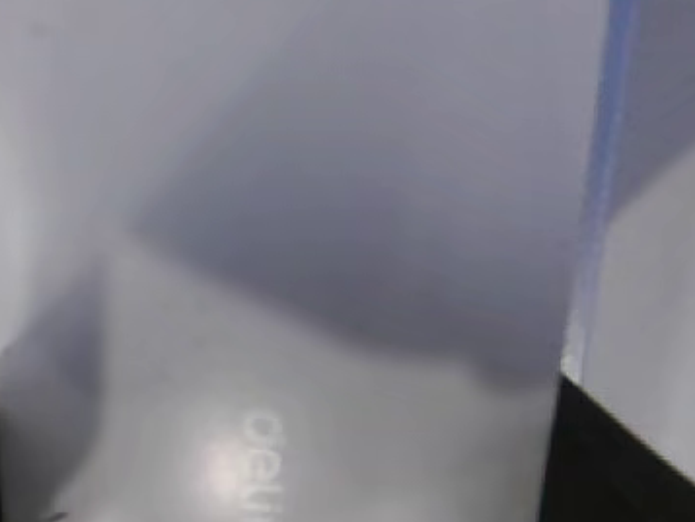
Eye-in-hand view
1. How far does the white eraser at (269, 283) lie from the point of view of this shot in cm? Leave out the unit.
9.4
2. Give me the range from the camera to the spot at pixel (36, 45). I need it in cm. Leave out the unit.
8.5
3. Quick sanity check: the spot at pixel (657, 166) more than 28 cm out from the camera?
No
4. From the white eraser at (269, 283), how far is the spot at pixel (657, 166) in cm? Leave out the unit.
6.6
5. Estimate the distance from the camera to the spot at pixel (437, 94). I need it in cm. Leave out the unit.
8.8
